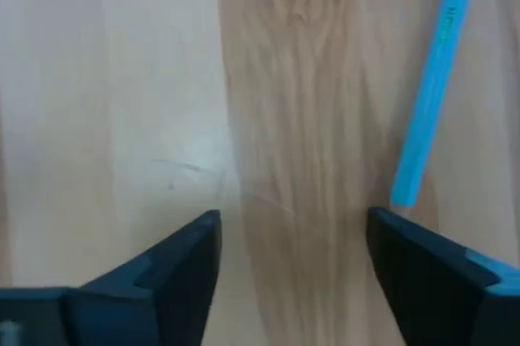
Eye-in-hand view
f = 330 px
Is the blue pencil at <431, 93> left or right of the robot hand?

Right

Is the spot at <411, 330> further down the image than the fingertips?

Yes

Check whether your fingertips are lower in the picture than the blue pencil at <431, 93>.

Yes

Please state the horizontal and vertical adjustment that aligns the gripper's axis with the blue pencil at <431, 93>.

4.4 cm right, 4.1 cm up

